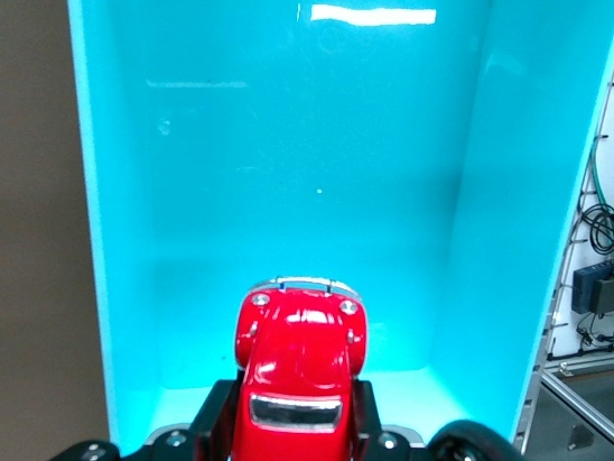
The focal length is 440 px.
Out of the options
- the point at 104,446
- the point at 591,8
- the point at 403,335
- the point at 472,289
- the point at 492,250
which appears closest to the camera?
the point at 104,446

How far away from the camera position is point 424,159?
0.30 metres

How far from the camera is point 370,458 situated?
0.11m

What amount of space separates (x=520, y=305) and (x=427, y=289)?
85mm

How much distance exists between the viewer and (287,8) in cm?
25.6

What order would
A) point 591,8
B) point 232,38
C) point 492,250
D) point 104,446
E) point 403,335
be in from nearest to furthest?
point 104,446 < point 591,8 < point 232,38 < point 492,250 < point 403,335

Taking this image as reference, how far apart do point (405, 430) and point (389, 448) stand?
0.598 ft

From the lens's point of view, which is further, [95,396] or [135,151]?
[95,396]

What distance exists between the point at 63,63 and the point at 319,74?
0.14m

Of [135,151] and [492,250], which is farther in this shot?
[492,250]

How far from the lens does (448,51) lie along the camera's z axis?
0.28 metres

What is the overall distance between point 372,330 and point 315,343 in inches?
7.65

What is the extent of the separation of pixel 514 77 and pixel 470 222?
9.7 centimetres

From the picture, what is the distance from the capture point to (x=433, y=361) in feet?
1.14

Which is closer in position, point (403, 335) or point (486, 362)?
point (486, 362)

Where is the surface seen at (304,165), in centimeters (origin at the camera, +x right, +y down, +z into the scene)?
(-0.1, -4.2, 28.4)

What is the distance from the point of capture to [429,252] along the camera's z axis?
1.057ft

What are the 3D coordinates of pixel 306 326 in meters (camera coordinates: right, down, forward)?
(0.000, 0.034, 0.151)

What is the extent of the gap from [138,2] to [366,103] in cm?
14.2

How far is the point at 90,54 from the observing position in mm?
172

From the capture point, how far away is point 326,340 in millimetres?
148

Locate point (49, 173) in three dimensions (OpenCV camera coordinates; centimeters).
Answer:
(-14.9, -3.3, 25.7)

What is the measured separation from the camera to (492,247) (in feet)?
0.91
